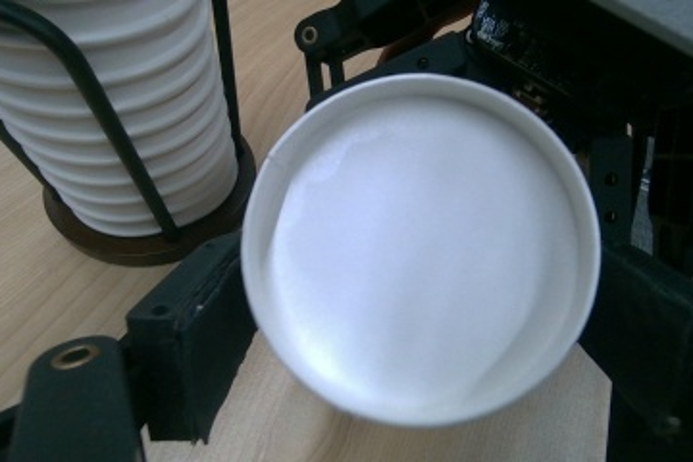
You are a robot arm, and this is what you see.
From where this photo was taken, how far away is the white paper cup @ (420, 245)? Answer: 72 millimeters
Can the hand, opened 80 millimeters, get around the white paper cup @ (420, 245)? (yes/no) Answer: Yes
